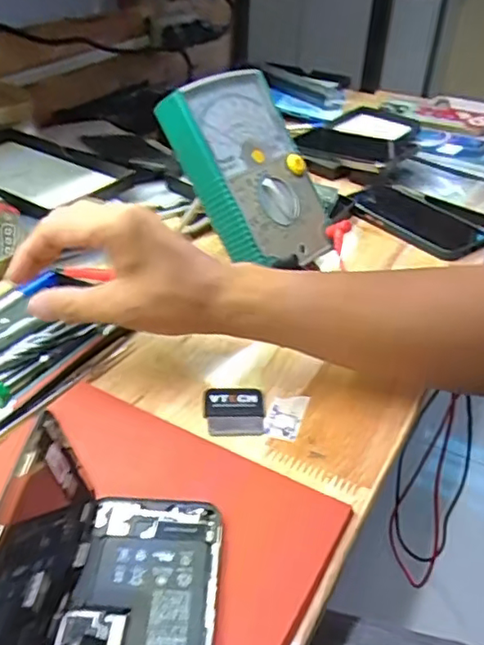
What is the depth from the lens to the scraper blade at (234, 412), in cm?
38.6
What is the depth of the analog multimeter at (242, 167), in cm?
49.2
